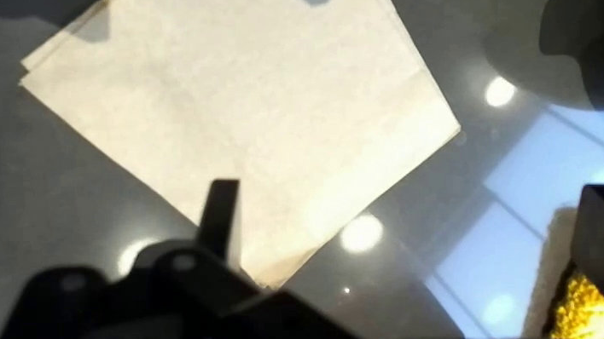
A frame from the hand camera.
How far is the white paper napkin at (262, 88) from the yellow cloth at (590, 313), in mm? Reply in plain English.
distance from the white paper napkin at (262, 88) to the yellow cloth at (590, 313) is roughly 288 mm
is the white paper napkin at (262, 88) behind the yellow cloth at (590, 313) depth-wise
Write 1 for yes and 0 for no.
0
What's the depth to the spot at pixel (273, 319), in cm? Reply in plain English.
The spot at pixel (273, 319) is at a depth of 9.3 cm.
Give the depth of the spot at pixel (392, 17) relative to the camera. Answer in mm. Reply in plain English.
The depth of the spot at pixel (392, 17) is 274 mm.
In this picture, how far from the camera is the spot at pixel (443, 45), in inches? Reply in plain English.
The distance from the camera to the spot at pixel (443, 45) is 11.6 in.
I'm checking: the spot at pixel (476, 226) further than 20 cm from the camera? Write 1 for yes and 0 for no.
1
